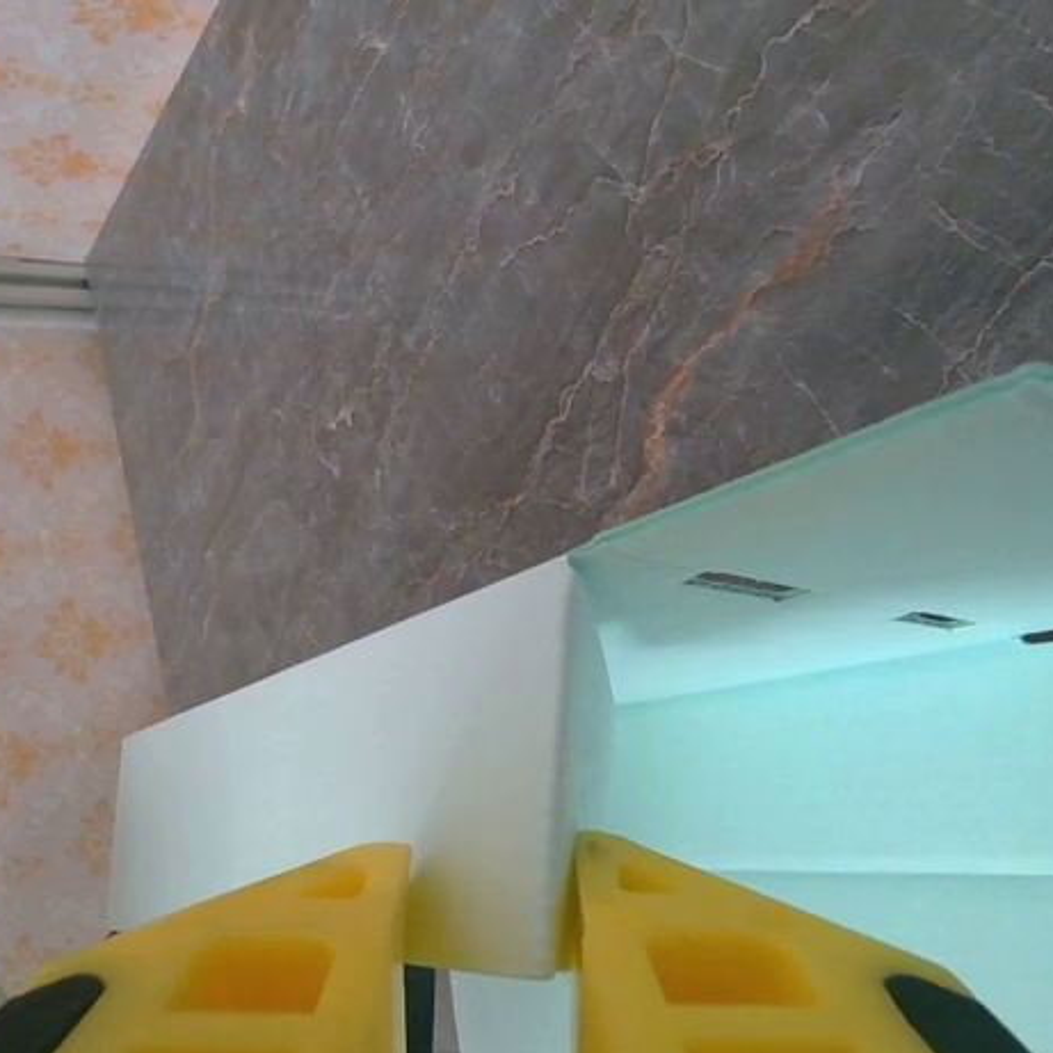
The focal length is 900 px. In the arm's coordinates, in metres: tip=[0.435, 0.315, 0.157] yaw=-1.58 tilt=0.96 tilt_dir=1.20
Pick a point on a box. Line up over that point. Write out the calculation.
Box: pixel (871, 732)
Spot straight below the gripper: (494, 876)
Error right in the picture ≈ -0.022 m, ignoring height (the point only appears right of the landing spot because of the viewpoint)
Error up in the picture ≈ -0.017 m, ignoring height (the point only appears above the landing spot because of the viewpoint)
Picture right, in the arm's axes = (cos(yaw), sin(yaw)) = (cos(-1.58), sin(-1.58)) = (-0.009, -1.000)
Picture up, in the arm's axes = (-sin(yaw), cos(yaw)) = (1.000, -0.009)
Move = error right × picture right + error up × picture up = -0.022 × (-0.009, -1.000) + (-0.017) × (1.000, -0.009) = (-0.017, 0.022) m
Goal = tip + move = (0.435, 0.315) + (-0.017, 0.022) = (0.418, 0.337) m
Distance to move = √((-0.017)² + 0.022²) = 0.028 m
Lined up before the move (within 0.02 m)? 0.028 ≥ 0.02, so no
